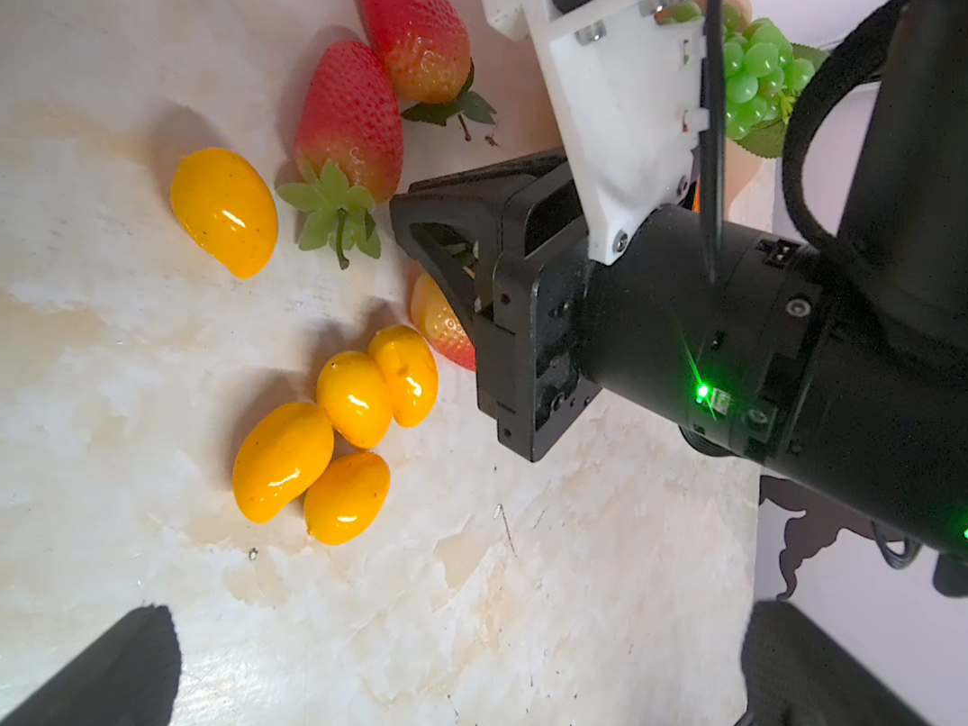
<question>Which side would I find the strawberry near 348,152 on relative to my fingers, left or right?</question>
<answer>left</answer>
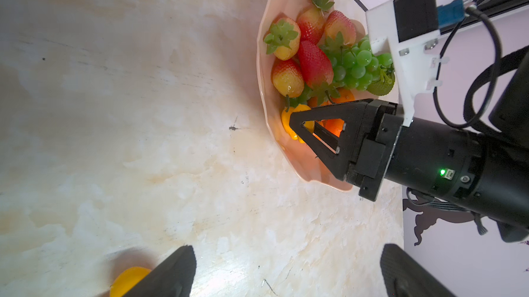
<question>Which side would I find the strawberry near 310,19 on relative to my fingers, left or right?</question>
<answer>right</answer>
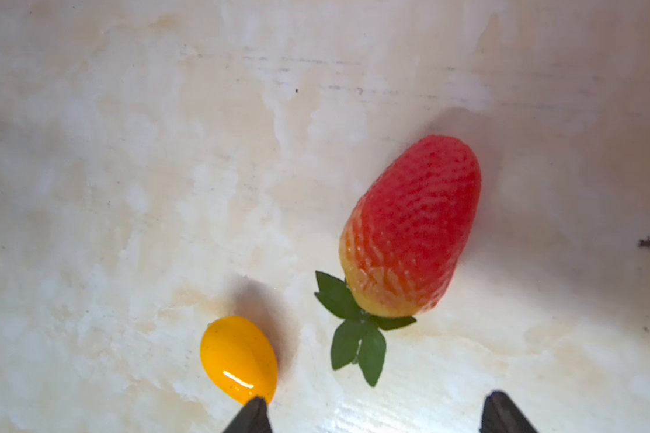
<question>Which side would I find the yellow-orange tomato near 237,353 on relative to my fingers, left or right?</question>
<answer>left</answer>
